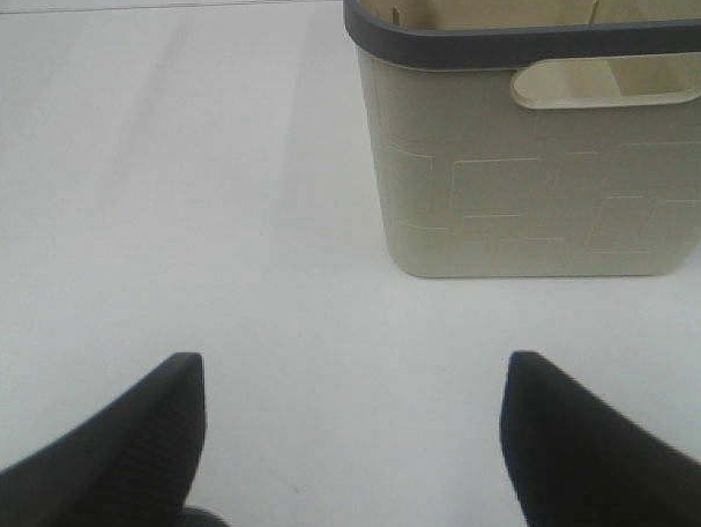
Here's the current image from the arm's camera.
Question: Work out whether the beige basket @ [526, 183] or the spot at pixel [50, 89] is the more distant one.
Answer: The spot at pixel [50, 89] is deeper.

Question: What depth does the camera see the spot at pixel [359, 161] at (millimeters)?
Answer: The depth is 516mm.

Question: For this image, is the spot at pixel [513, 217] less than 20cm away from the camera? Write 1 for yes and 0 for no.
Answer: 0

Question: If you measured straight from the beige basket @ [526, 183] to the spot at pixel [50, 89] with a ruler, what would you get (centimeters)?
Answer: Somewhere around 52cm.

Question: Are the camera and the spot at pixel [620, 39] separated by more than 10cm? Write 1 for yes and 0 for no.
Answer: 1

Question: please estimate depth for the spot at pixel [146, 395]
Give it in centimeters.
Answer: Approximately 10cm.

